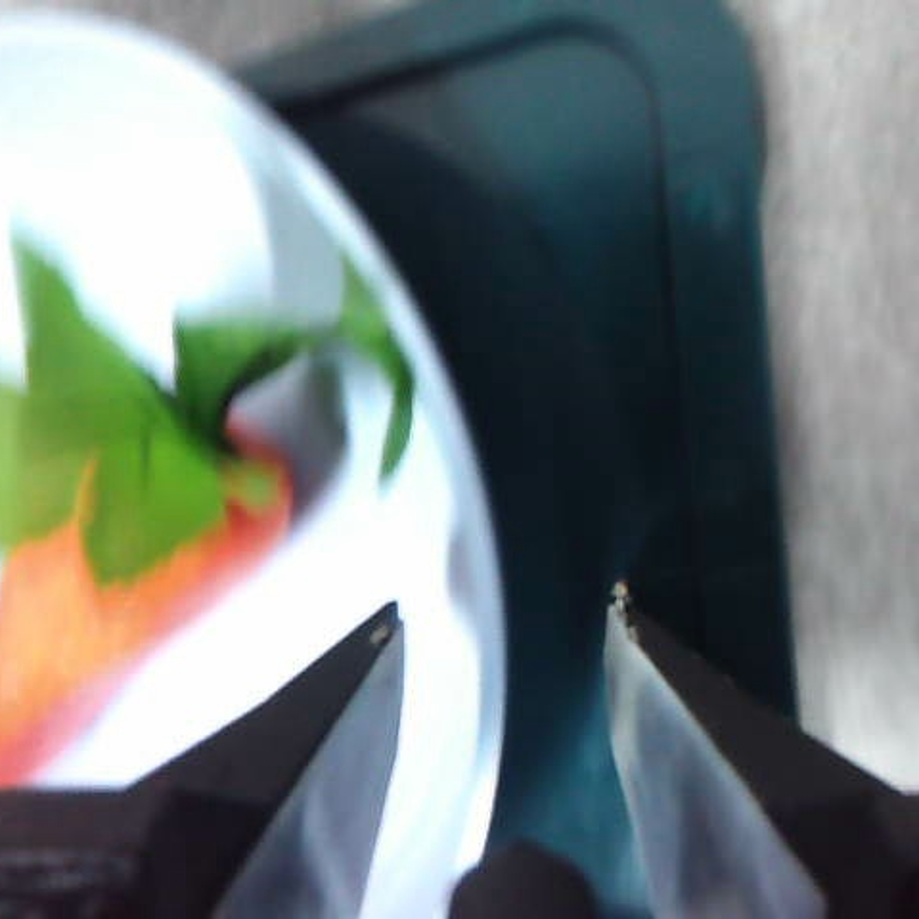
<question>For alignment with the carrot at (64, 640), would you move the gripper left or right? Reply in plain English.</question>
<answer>Relative to the end effector, the carrot at (64, 640) falls on the left.</answer>
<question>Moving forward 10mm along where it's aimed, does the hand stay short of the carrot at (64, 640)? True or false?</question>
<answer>true</answer>
